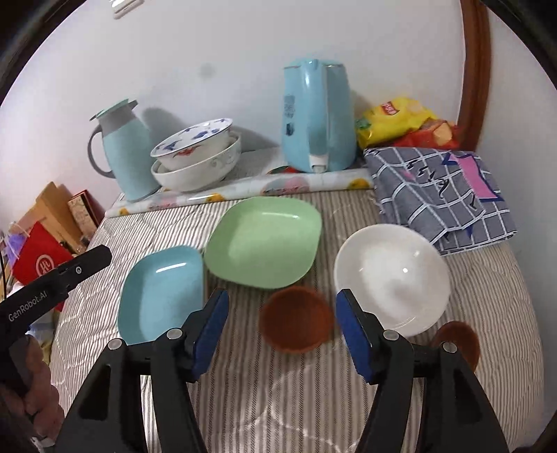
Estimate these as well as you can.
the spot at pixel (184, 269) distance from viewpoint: 0.27 meters
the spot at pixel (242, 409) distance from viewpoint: 0.16 meters
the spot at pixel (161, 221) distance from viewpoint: 0.37 meters
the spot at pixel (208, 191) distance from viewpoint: 0.37 meters
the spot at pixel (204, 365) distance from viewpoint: 0.07 meters
